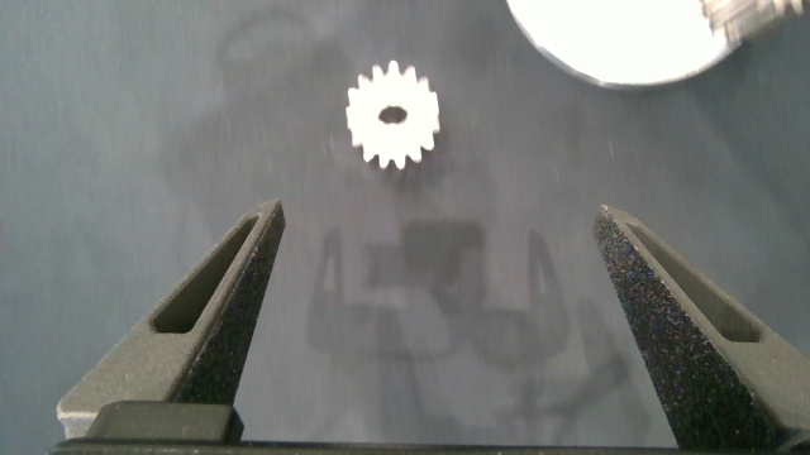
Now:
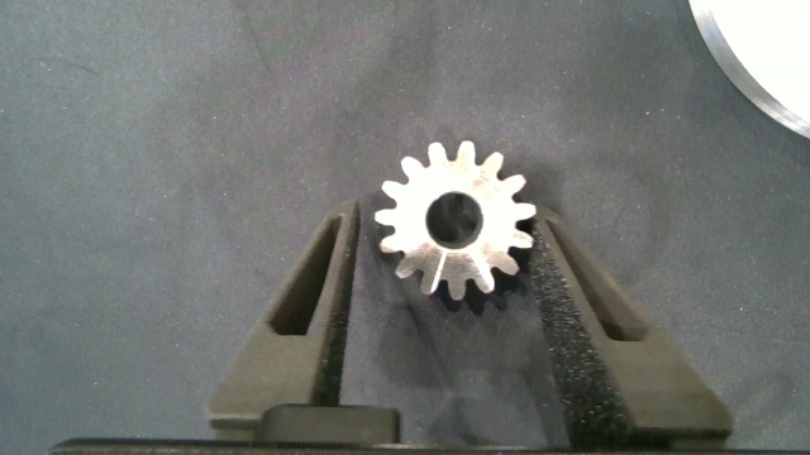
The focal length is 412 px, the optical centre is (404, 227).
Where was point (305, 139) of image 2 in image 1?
[280, 83]
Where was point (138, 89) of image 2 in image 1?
[165, 55]
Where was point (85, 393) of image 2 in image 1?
[125, 269]
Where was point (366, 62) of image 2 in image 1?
[318, 33]
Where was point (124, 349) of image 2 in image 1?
[155, 234]
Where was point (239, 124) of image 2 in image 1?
[236, 75]
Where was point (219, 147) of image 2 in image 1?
[222, 90]
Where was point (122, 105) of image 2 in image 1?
[154, 66]
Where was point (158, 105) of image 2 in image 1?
[180, 65]
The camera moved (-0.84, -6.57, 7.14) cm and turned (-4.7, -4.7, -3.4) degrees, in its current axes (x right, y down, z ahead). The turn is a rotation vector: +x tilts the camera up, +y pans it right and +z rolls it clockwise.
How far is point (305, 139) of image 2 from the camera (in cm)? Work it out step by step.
In image 1: (280, 83)
Lens distortion: small
Corrected for the turn = (280, 83) rotated by (4.7, 4.7, 3.4) degrees = (322, 41)
Disparity in y = 41 - 139 = -98 px
Pixels from centre = 41 - 227 = -186 px
Depth = (focal length * move down - pixels from centre * move ahead) / disparity = (412 * (-6.57) - (-186) * 7.14) / (-98) = (-2706.84 - (-1328.04)) / (-98) = -1378.8 / (-98) = 14.1 cm
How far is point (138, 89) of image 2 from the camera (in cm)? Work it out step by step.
In image 1: (165, 55)
Lens distortion: small
Corrected for the turn = (165, 55) rotated by (4.7, 4.7, 3.4) degrees = (211, 9)
Disparity in y = 9 - 89 = -80 px
Pixels from centre = 9 - 227 = -218 px
Depth = (focal length * move down - pixels from centre * move ahead) / disparity = (412 * (-6.57) - (-218) * 7.14) / (-80) = (-2706.84 - (-1556.52)) / (-80) = -1150.32 / (-80) = 14.4 cm
